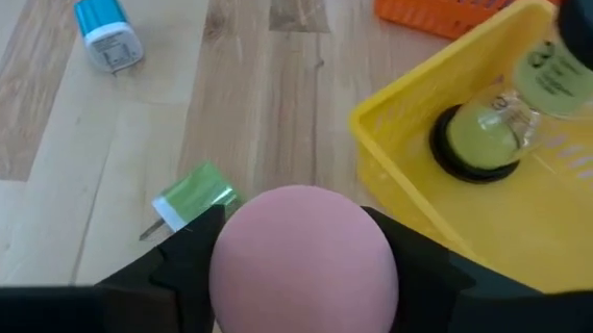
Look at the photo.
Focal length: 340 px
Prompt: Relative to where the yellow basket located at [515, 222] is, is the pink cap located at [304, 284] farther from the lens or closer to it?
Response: closer

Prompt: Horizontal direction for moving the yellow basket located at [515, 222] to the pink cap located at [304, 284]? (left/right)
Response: left

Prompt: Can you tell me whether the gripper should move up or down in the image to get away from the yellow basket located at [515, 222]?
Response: up

